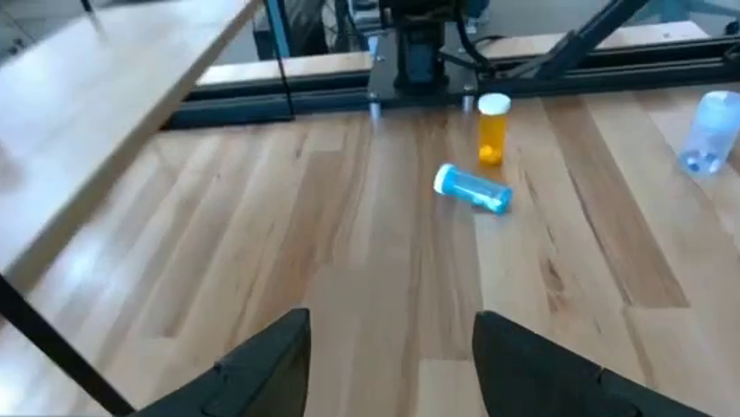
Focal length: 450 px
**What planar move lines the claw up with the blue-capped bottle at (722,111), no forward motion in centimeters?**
27.0cm to the right, then 4.1cm up.

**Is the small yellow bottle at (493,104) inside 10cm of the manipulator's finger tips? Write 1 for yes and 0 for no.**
0

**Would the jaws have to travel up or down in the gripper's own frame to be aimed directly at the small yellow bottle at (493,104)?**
Up.

